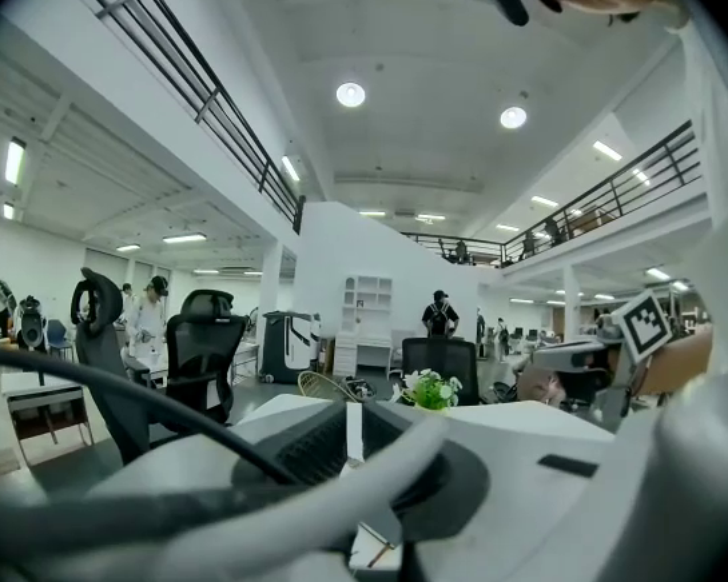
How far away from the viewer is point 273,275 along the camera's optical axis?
10.745ft

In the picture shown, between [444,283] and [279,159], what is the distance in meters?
4.328

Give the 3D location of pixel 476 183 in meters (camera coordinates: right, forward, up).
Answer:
(3.649, 5.709, 3.488)

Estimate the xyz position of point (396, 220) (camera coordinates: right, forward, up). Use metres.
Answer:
(1.280, 7.741, 2.779)

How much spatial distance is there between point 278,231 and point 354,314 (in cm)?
210.3

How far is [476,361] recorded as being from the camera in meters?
1.170

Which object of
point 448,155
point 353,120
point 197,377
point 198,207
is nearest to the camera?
point 197,377

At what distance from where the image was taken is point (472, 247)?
5848 mm

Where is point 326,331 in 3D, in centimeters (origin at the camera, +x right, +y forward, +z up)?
(-72.9, 383.5, -80.0)

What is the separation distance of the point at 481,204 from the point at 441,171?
2.025m

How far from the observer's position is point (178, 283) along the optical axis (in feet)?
15.043

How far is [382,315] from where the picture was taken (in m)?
3.907

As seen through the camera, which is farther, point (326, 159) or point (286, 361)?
point (326, 159)

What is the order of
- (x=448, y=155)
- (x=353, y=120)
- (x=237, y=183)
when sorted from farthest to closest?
1. (x=448, y=155)
2. (x=353, y=120)
3. (x=237, y=183)

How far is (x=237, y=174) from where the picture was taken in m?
2.074

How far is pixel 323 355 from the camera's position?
11.219ft

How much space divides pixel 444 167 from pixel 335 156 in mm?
3270

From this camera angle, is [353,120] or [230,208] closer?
[230,208]

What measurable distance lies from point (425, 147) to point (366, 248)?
3.557 metres

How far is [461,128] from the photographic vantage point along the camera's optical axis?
3930mm

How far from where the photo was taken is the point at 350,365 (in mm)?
3406

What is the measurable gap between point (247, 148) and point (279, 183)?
113.3 centimetres
